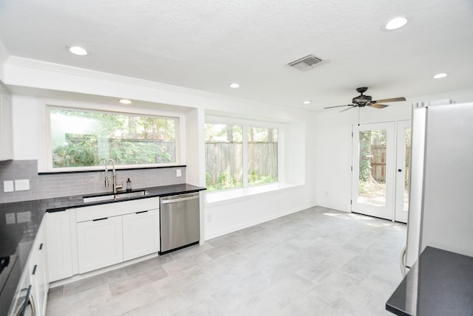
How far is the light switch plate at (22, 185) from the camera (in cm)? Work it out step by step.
Endpoints: (14, 185), (30, 185)
True size: about 18.0 cm
Size in the image = 30 - 14 = 16 px
Focal length: about 220 px
Distance = focal length * true size / size in the image = 220 * 18.0 / 16 = 247.5 cm
